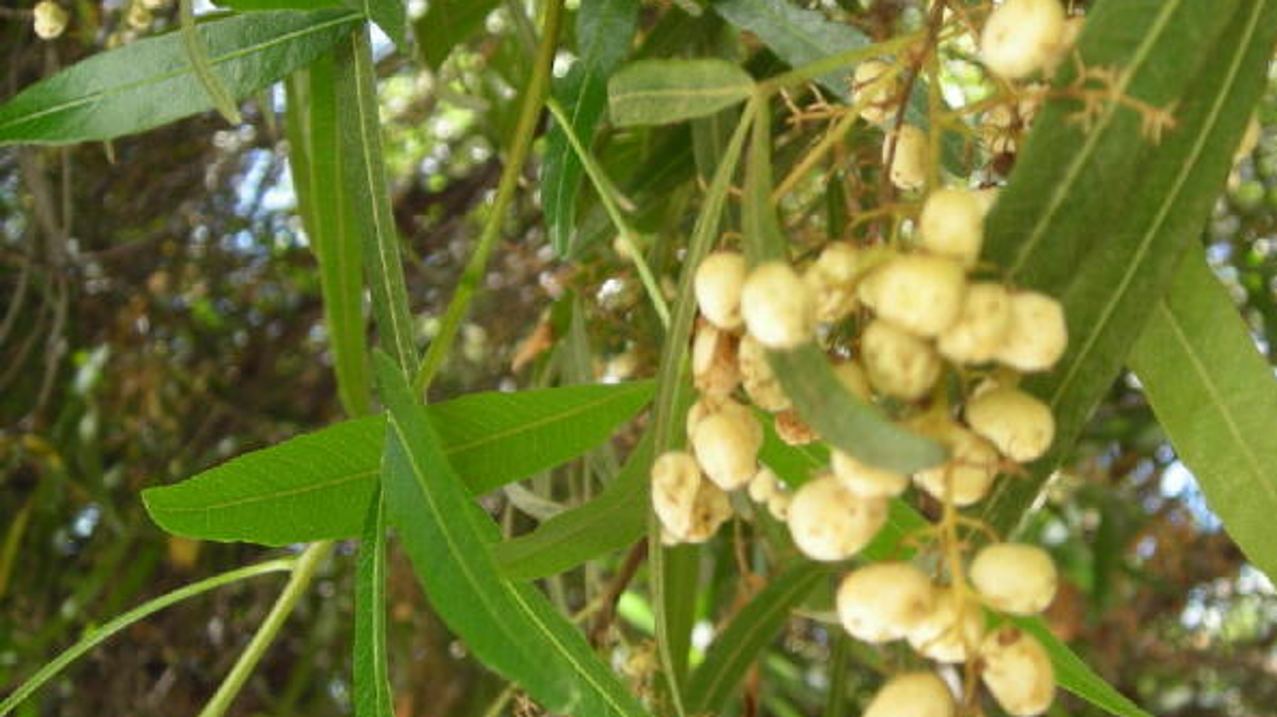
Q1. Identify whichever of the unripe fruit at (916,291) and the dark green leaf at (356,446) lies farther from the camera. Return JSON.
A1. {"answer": "dark green leaf"}

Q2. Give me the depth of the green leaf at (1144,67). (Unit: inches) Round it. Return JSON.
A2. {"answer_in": 6}

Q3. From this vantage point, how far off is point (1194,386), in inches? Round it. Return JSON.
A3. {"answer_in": 7}

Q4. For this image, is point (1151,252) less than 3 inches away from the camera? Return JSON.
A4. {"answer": false}

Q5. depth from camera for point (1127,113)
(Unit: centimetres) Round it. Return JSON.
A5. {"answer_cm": 16}

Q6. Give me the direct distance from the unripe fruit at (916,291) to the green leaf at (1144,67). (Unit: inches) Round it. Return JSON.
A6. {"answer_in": 1}

